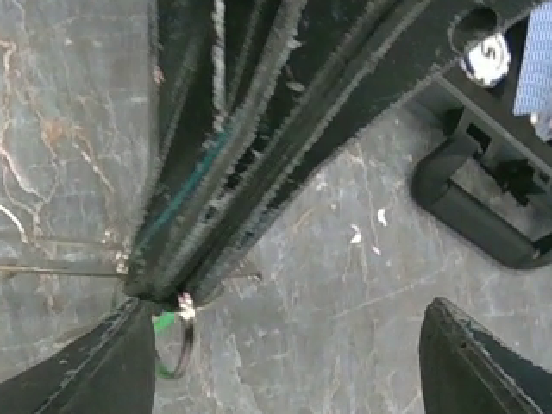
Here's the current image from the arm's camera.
the point at <97, 388> depth from viewpoint ... 104 mm.
the point at <492, 176>/the point at <304, 95> closer to camera ... The point at <304, 95>.
the point at <375, 178> depth estimate ... 485 mm.
the point at <492, 176> to the point at <301, 133> dist ... 391 mm.
camera range to the point at <301, 133> ... 137 mm.
the point at <278, 57> distance from viewpoint ... 129 mm.
true distance the point at <375, 178> to the point at <278, 57> ... 361 mm.
depth to the point at <183, 52> ... 164 mm.
